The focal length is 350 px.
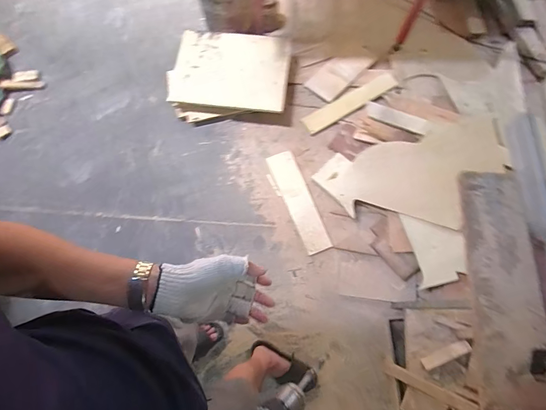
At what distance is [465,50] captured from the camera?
158.4cm

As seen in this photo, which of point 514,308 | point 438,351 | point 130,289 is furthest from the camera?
point 438,351

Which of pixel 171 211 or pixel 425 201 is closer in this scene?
pixel 425 201

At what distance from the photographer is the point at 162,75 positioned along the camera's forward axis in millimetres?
1562

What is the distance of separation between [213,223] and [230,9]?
35.83 inches

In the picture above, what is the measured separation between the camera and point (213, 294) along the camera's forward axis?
1.482 feet

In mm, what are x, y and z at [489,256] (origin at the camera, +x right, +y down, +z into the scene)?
(420, 100, 670)

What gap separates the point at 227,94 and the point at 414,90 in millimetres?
807

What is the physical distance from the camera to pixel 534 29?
1478 mm

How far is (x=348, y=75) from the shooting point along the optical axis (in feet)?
5.08

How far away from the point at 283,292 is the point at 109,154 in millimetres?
961

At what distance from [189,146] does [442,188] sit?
1.04 metres

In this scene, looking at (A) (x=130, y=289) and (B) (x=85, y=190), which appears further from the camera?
(B) (x=85, y=190)

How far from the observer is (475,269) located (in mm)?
665

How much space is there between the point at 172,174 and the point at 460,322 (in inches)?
47.84

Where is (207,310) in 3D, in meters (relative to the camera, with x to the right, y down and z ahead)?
(-0.086, 0.136, 0.449)

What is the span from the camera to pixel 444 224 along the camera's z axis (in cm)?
128.6

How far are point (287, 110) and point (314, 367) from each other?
1071mm

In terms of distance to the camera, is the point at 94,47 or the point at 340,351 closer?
the point at 340,351

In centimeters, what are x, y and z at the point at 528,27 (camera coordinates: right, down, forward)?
(109.1, -75.8, 147.9)

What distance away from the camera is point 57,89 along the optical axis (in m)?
1.59

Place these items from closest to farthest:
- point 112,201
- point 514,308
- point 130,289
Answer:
point 130,289, point 514,308, point 112,201

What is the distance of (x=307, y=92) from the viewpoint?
1.57 metres
